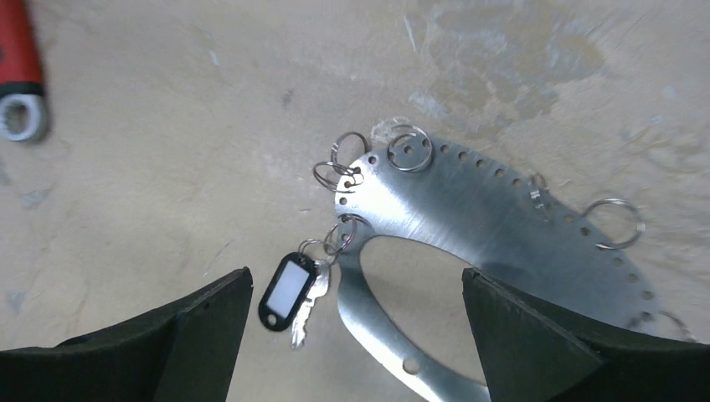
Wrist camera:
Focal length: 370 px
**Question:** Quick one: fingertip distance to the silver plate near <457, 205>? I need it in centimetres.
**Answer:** approx 6.8 cm

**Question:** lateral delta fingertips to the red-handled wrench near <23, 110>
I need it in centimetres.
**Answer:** Looks like 22.3 cm left.

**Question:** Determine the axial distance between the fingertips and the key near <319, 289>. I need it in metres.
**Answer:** About 0.021 m.

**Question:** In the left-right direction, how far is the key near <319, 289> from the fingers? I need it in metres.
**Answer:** Looks like 0.021 m left.

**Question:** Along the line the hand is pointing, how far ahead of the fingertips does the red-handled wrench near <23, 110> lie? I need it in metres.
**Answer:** 0.128 m forward.

